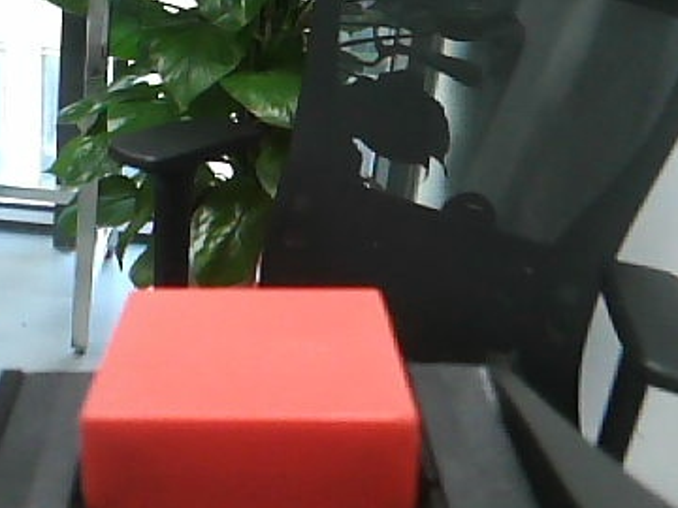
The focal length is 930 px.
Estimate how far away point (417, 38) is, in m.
1.178
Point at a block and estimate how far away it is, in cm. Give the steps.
Location: (249, 452)
Edges: (81, 472), (420, 472)
Span in the image = 420 - 81 = 339 px
True span ≈ 3.2 cm
Depth = focal length · true span / span in the image = 930 · 3.2 / 339 = 8.8 cm
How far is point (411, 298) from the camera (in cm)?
120.4
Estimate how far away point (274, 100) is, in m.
1.422
